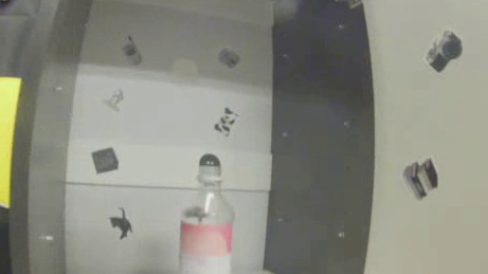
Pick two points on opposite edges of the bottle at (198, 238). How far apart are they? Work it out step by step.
Physical span ≈ 5.9 cm
Edges: (180, 237), (231, 240)
Apparent span = √((231 − 180)² + (240 − 237)²) = 51 px
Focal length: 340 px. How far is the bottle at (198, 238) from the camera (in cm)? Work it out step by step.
Depth = focal length × physical span ÷ apparent span = 340 × 5.9 ÷ 51 = 39.3 cm
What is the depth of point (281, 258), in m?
0.579
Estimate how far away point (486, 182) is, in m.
0.226
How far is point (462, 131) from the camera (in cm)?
25.6
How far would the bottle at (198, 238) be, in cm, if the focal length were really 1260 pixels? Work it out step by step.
Depth = focal length × physical span ÷ apparent span = 1260 × 5.9 ÷ 51 = 145.8 cm
